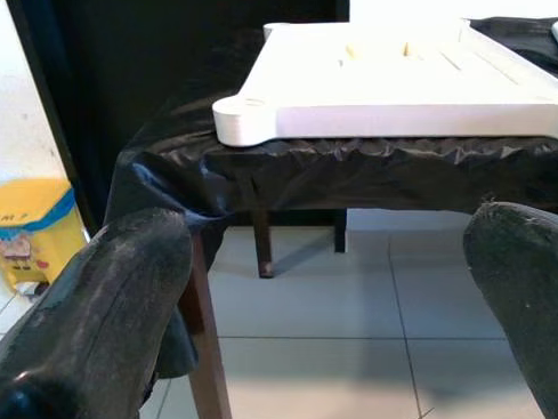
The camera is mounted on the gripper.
Q: Between the point at column 162, row 198 and the point at column 202, row 323, what's the distance? (in cm) Number only.
A: 20.2
Q: Distance of the point at column 259, row 260 from the lens? (in cm) Number only.
A: 126.4
Q: What's the camera's distance to the point at column 123, row 272? (in cm) Number only.
A: 7.3
Q: How far is the point at column 200, row 331 away from the point at column 259, row 260? (in cm) Number only.
A: 67.2
Q: Could you work out the distance between the point at column 123, row 272 and the point at column 267, row 236? (in cm) Number only.
A: 116.4
